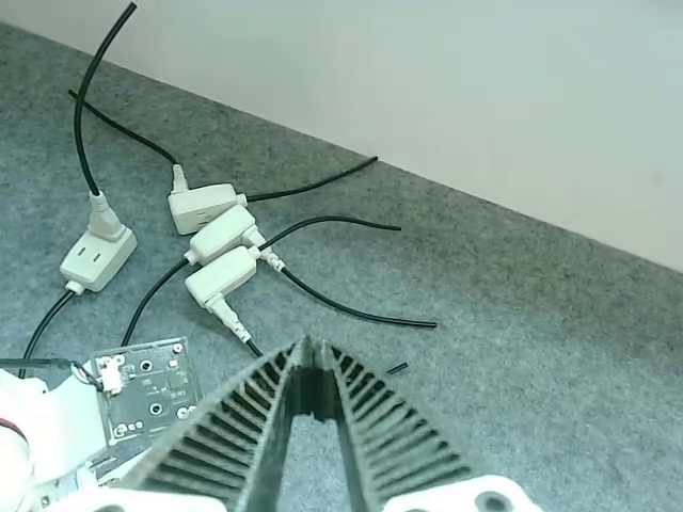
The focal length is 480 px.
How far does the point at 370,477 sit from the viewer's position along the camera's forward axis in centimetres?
8.4

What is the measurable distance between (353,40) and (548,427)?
1.028ft

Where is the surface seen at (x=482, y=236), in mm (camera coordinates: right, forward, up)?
(112, 417, 18)

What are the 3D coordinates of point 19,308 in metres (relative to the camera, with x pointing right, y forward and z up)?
(-0.231, 0.333, -0.036)

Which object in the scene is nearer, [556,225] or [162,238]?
[162,238]

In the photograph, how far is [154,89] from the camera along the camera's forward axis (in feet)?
1.45

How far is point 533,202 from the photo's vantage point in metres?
0.42

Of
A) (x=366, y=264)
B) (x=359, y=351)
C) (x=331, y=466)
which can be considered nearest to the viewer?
(x=331, y=466)

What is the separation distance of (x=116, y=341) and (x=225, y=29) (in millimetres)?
252

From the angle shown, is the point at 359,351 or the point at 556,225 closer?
the point at 359,351

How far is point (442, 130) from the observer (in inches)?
15.38

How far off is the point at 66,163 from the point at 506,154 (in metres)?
0.36

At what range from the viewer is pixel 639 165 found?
0.36m

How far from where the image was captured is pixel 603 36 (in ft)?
0.96

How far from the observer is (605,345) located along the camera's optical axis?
38.5cm

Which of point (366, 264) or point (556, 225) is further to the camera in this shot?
point (556, 225)

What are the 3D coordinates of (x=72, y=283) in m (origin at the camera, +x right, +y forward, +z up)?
(-0.195, 0.334, -0.018)

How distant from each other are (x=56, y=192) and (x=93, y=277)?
9.8 cm

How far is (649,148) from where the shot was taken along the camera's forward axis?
0.34m

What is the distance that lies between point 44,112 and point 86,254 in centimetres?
16.4

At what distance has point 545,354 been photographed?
37.4cm

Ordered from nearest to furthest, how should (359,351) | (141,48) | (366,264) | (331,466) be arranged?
(331,466) < (359,351) < (366,264) < (141,48)

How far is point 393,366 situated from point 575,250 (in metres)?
0.20
